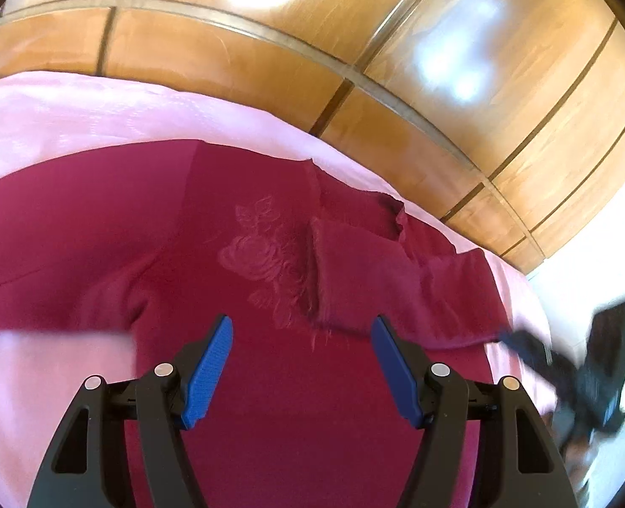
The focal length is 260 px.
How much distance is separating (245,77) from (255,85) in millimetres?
22

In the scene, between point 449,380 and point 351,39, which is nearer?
point 449,380

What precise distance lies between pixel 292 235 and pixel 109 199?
0.151 m

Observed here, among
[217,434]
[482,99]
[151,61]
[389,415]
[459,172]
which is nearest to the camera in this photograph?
[217,434]

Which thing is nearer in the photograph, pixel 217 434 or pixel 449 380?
pixel 449 380

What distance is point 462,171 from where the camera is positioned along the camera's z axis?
1.620 feet

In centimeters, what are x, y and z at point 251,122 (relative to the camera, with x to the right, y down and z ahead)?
(-8.7, -18.9, 33.1)

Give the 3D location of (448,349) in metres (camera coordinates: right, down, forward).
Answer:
(0.151, 0.105, 0.245)

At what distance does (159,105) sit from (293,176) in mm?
217

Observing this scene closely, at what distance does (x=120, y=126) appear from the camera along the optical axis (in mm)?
209

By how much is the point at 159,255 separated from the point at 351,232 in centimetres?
16.3

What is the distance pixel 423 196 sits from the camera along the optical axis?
0.548m

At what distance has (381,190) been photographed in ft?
1.455

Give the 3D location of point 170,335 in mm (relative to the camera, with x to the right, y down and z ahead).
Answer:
(-82, 47, 129)

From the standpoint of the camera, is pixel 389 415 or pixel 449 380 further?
pixel 389 415

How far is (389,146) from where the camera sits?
0.447m

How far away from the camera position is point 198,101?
30.0 centimetres

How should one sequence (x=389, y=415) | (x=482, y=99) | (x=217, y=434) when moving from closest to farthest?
(x=217, y=434) → (x=389, y=415) → (x=482, y=99)

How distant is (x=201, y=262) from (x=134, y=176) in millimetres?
94

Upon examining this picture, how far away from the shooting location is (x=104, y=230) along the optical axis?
0.133m

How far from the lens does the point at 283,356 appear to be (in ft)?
0.522

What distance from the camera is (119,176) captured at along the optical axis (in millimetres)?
156

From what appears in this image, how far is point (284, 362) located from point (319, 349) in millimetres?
29
